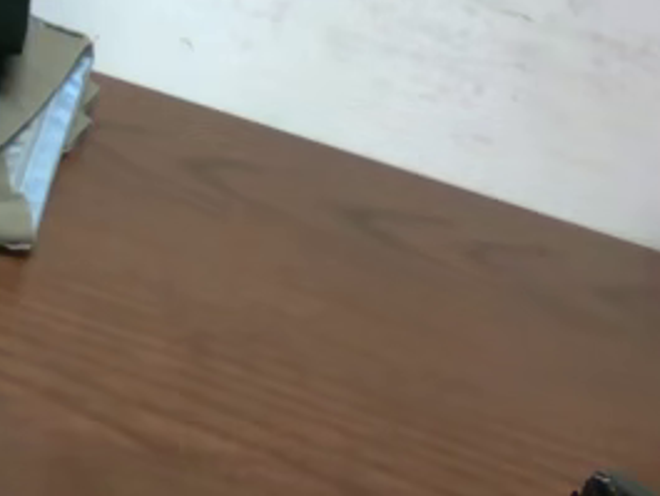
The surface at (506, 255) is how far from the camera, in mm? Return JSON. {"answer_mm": 601}
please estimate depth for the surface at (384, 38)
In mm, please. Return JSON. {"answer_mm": 594}
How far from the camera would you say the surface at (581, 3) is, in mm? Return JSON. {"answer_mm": 600}
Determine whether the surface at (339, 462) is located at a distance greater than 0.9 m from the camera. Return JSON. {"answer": false}
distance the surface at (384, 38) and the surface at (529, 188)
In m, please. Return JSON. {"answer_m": 0.175}
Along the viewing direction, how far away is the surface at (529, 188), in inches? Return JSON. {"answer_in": 26.6}
